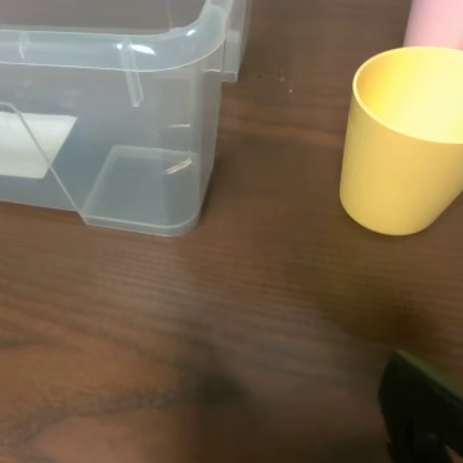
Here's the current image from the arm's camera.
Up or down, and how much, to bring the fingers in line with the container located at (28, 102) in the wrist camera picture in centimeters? In the gripper's frame, the container located at (28, 102) sits relative to its pointing line, up or down, at 4.6 centimetres up.
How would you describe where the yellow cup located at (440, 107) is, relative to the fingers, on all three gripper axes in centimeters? The hand-frame displacement from the fingertips to the yellow cup located at (440, 107) is 14.3 centimetres to the right, 3.8 centimetres up and 16.2 centimetres forward.
